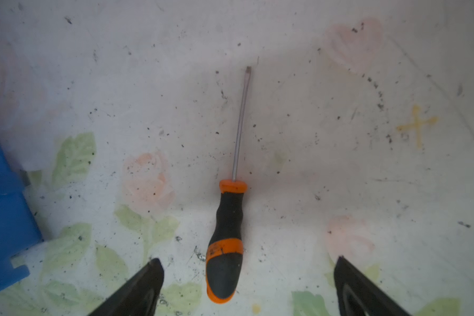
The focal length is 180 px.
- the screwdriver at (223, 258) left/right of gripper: Left
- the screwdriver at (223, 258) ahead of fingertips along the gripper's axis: 0.017m
